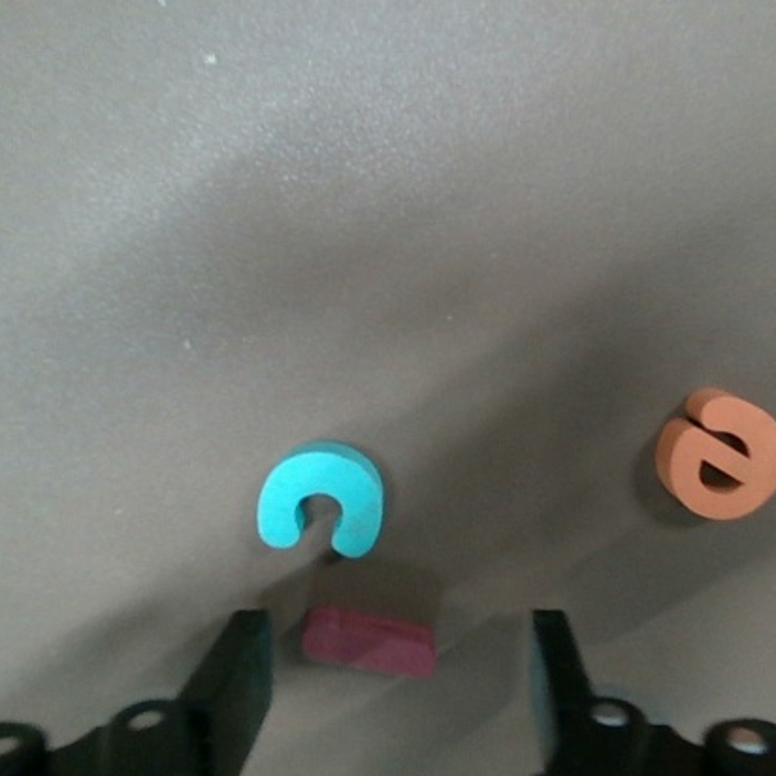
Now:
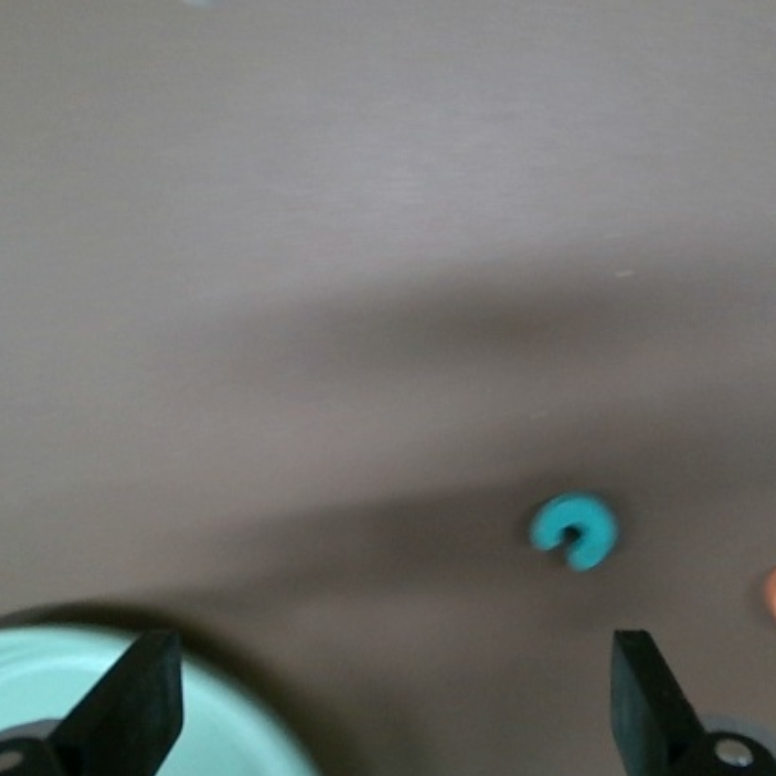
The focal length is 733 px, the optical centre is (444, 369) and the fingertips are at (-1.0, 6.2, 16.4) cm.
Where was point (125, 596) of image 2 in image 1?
out of view
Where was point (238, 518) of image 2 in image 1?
out of view
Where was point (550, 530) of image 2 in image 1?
[277, 515]
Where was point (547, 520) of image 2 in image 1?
[266, 503]
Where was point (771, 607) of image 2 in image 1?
[671, 486]
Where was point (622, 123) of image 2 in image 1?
out of view
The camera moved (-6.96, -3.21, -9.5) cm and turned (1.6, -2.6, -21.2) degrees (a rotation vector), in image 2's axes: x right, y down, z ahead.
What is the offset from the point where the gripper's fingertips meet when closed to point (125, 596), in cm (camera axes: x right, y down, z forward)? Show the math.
Match in image 1: out of view, so can't triangulate
Depth by eye ≈ 25.7 cm
Right of the camera = (x − centre x) × depth ÷ focal length = (125 − 444) × 25.7 ÷ 733 = -11.2 cm
Down from the camera = (y − centre y) × depth ÷ focal length = (596 − 369) × 25.7 ÷ 733 = 8.0 cm
Offset = (right, down, depth) − fingertips = (-11.2, 8.0, 25.7) − (-1.0, 6.2, 16.4) = (-10.2, 1.8, 9.3) cm
Between the fingers? no
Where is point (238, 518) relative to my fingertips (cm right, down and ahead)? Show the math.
Match in image 1: out of view, so can't triangulate
Depth by eye ≈ 25.0 cm
Right of the camera = (x − centre x) × depth ÷ focal length = (238 − 444) × 25.0 ÷ 733 = -7.0 cm
Down from the camera = (y − centre y) × depth ÷ focal length = (518 − 369) × 25.0 ÷ 733 = 5.1 cm
Offset = (right, down, depth) − fingertips = (-7.0, 5.1, 25.0) − (-1.0, 6.2, 16.4) = (-6.0, -1.1, 8.6) cm
Between the fingers? no
